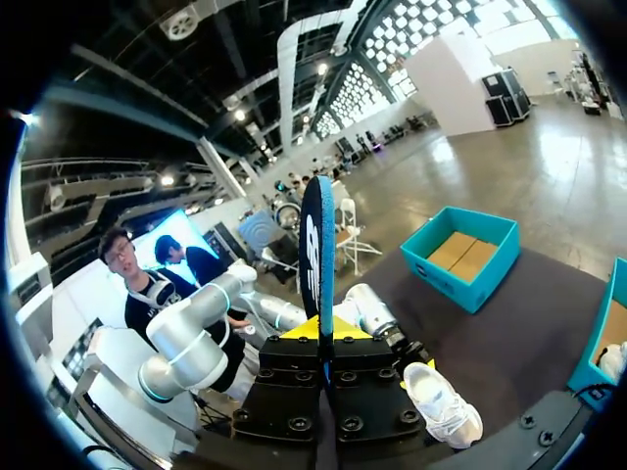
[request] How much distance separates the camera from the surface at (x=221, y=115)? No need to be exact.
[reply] 499cm
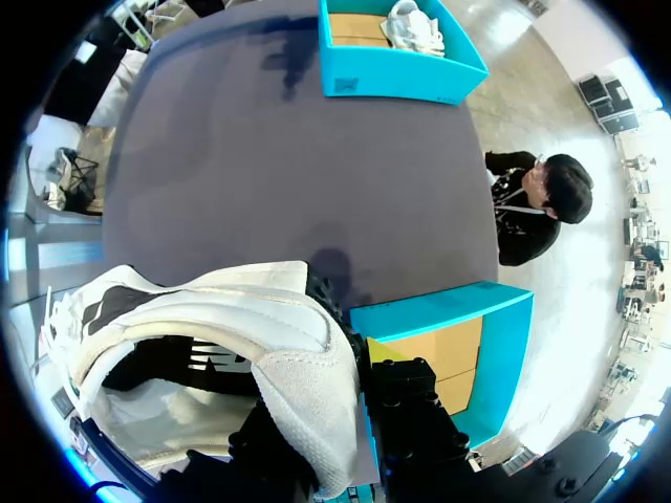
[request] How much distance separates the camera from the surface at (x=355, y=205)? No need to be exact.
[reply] 37cm
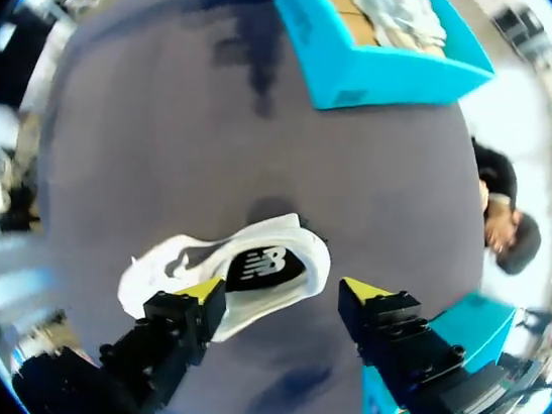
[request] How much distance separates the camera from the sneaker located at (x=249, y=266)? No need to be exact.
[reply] 24cm
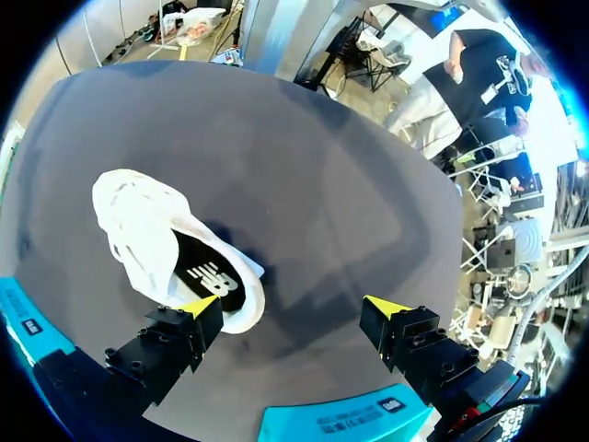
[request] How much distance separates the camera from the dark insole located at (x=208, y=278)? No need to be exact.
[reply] 21cm
